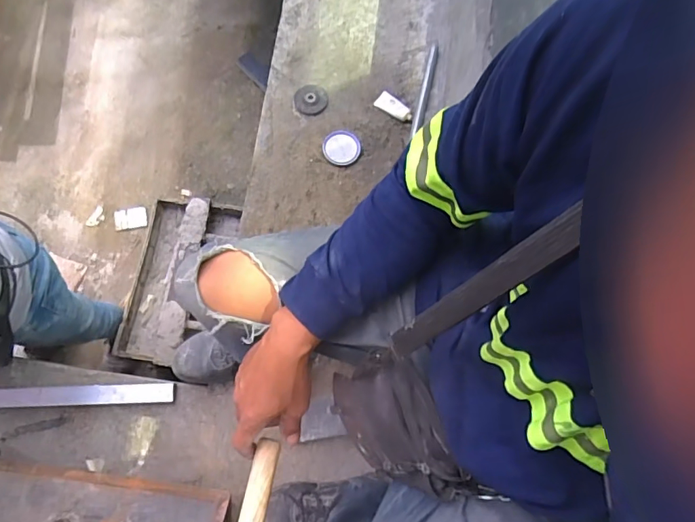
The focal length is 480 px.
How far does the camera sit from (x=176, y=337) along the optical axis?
1357 millimetres

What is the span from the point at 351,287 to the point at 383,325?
0.251 ft

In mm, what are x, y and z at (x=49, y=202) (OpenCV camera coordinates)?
(-1217, -237, 1875)

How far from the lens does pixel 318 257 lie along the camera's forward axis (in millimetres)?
514

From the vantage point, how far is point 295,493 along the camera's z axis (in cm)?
91.4

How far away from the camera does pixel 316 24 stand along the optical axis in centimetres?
129.1

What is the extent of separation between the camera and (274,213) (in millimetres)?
1131

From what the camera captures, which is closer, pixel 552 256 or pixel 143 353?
pixel 552 256

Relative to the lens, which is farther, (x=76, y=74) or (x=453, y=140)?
(x=76, y=74)

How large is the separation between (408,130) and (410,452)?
0.891 metres

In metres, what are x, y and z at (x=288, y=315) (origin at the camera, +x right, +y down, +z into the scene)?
(-0.063, 0.057, 0.502)

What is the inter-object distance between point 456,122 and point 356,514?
2.026ft

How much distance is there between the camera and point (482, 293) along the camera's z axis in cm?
35.2

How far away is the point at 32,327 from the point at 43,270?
0.436ft

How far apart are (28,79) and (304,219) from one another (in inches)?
64.34

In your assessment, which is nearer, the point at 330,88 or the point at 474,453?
the point at 474,453

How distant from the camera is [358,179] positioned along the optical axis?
3.875ft

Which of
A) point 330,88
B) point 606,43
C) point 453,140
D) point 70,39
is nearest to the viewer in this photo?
point 606,43

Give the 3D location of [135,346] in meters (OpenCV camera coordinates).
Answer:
(-0.646, 0.259, 1.413)

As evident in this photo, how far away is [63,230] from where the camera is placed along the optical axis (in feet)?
6.048

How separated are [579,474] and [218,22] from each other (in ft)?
7.490

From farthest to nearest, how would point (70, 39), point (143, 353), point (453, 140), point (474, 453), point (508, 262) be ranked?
point (70, 39), point (143, 353), point (474, 453), point (453, 140), point (508, 262)

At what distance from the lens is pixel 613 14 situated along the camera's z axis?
0.250 meters
